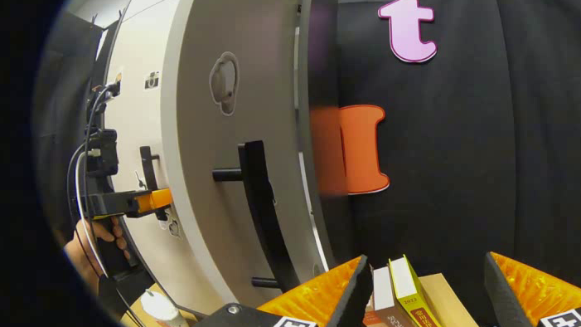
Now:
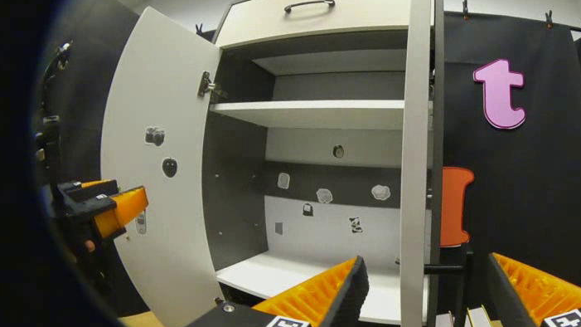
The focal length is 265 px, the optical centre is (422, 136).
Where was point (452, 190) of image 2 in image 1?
[361, 128]
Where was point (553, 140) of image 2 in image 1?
[467, 74]
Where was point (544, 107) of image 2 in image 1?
[458, 41]
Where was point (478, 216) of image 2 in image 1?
[393, 155]
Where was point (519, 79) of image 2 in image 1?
[428, 13]
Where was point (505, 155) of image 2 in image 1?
[416, 89]
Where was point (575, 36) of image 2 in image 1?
out of view
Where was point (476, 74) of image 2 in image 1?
[381, 10]
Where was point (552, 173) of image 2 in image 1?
[469, 107]
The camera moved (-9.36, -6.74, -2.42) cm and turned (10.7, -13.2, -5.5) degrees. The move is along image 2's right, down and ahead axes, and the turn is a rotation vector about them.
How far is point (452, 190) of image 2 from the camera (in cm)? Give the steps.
Match in image 1: (361, 128)
Lens distortion: too large to triangulate
Depth by eye: about 77.9 cm
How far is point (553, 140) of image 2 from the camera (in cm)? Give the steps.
Match in image 1: (467, 74)
Lens distortion: too large to triangulate
Depth by eye: about 81.4 cm
